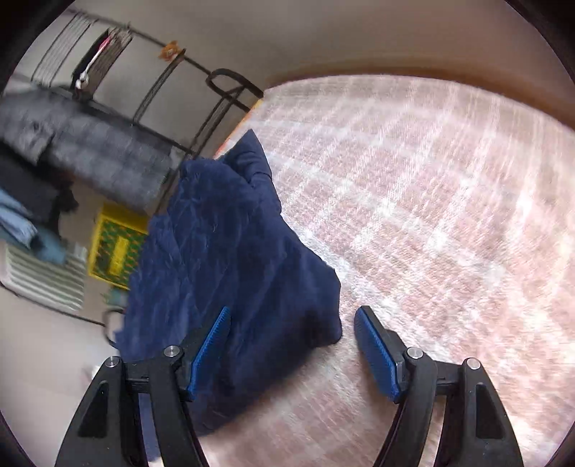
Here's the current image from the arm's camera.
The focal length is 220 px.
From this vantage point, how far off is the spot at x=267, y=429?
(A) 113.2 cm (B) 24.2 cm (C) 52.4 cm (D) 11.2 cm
D
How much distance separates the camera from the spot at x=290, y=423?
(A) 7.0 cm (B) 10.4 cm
B
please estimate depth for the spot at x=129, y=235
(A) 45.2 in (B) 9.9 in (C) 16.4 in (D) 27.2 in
D
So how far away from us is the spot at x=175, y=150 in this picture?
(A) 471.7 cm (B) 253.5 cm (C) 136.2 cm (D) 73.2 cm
D
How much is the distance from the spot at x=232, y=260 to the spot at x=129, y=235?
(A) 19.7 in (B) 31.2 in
B
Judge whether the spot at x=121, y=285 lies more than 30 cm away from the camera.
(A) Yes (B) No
A
